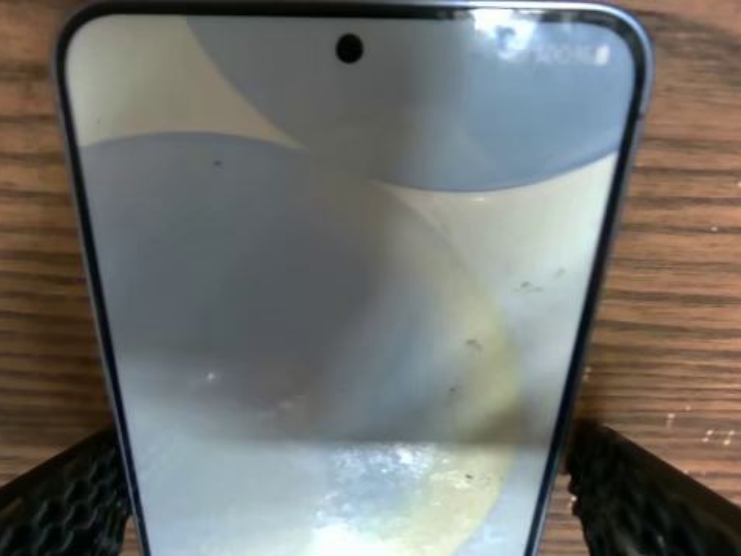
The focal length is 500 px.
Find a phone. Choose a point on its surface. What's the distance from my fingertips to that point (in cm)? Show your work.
Where the fingertips would meet: at (331, 457), depth ~ 9.5 cm
Phone: at (351, 162), depth ~ 6.9 cm
Forward = object depth - fingertip depth = 6.9 - 9.5 = -2.6 cm
Right of the fingertips ~ 0.3 cm
Down from the fingertips ~ -5.0 cm
Straight-line distance = sqrt(forward**2 + right**2 + down**2) = sqrt((-2.6)**2 + 0.3**2 + (-5.0)**2) = 5.6 cm
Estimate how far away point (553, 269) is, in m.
0.08
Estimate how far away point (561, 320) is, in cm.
7.9
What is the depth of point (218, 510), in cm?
9.3
